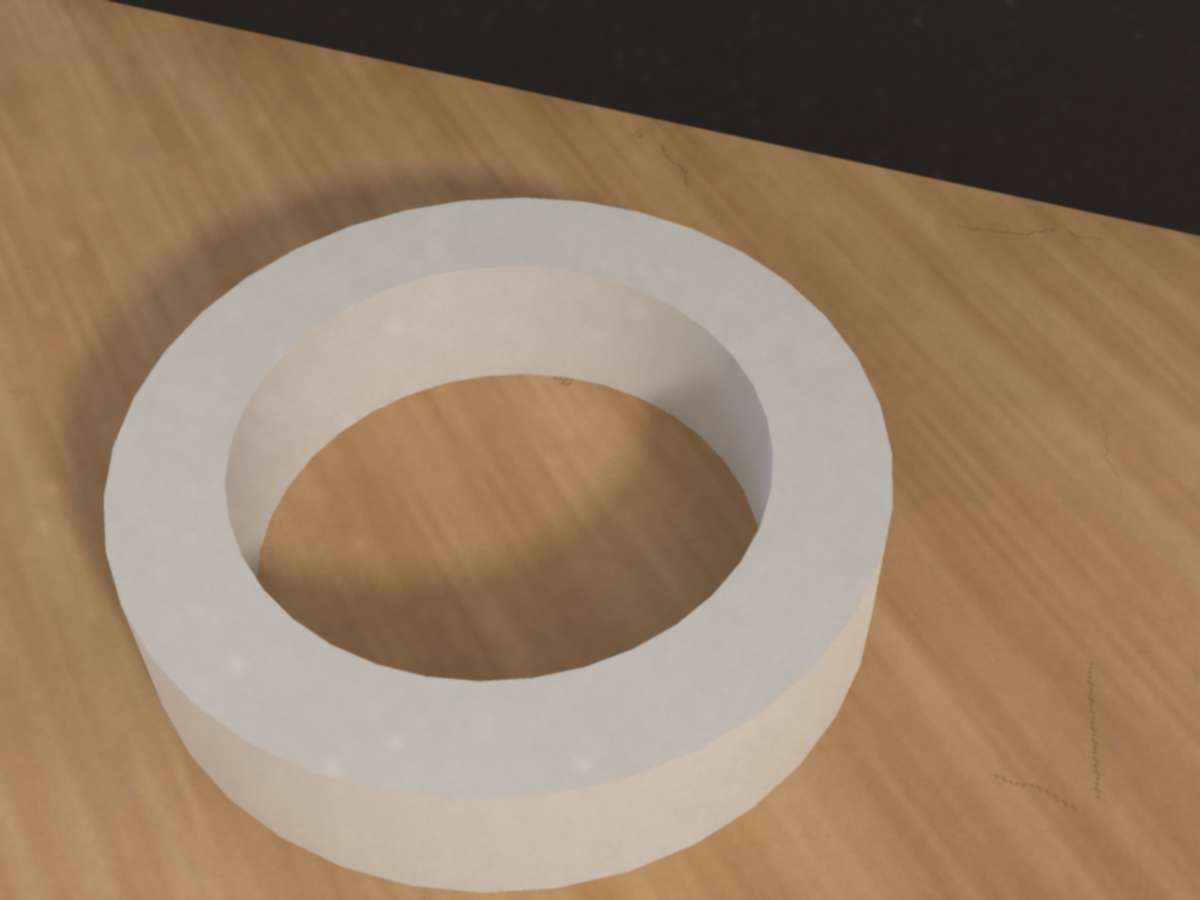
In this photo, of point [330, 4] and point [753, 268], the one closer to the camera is point [753, 268].
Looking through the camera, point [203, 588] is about 8.2 inches away.
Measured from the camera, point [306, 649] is 7.9 inches away.
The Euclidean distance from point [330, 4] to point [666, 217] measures 3.4 inches.
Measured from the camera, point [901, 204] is 11.5 inches away.
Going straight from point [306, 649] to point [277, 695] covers 0.3 inches.
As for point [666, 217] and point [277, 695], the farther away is point [666, 217].
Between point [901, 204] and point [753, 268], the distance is 2.3 inches.
